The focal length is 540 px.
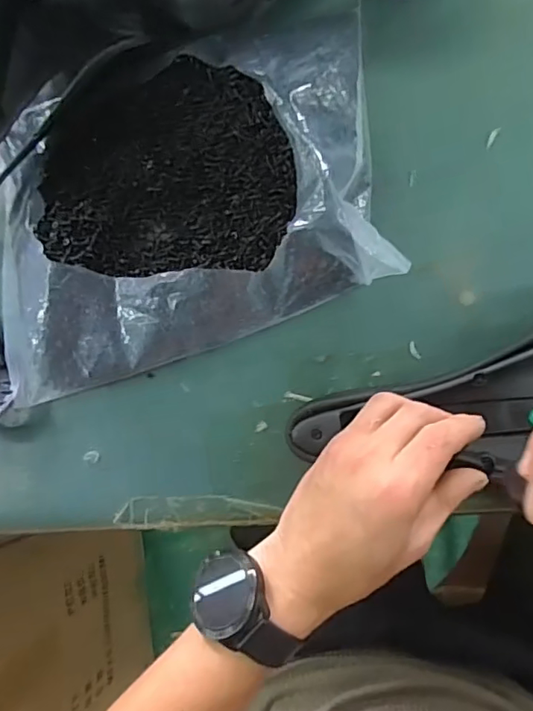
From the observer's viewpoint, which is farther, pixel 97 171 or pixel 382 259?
pixel 97 171

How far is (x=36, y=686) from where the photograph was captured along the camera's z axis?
0.692m

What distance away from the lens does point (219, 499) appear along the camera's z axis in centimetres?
38.8

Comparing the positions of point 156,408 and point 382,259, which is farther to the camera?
point 156,408

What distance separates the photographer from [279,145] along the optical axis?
1.211 ft

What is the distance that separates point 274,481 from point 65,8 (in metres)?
0.389

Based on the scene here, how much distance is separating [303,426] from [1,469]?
24.1cm

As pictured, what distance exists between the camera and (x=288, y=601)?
28.9cm

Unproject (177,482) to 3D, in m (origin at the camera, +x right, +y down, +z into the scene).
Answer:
(-0.065, 0.093, 0.392)

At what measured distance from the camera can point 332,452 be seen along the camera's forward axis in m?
0.312

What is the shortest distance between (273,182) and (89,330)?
169 mm

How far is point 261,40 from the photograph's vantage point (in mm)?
380

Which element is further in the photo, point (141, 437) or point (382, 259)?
point (141, 437)

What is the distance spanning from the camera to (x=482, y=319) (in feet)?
1.218

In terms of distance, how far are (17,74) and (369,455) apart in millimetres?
376

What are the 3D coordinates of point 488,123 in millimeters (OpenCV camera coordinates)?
(158, -165, 383)

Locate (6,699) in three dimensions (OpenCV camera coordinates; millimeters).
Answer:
(-309, 409, 640)

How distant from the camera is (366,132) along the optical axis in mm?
381

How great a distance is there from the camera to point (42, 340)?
394mm

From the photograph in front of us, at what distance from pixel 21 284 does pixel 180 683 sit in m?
0.294

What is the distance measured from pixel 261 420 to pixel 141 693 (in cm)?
18.0
